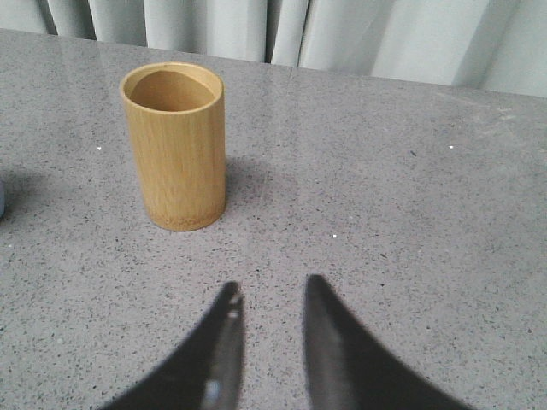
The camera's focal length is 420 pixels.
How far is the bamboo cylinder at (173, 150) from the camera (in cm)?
36.5
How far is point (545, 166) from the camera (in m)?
0.507
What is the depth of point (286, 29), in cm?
61.9
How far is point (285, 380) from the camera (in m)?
0.296
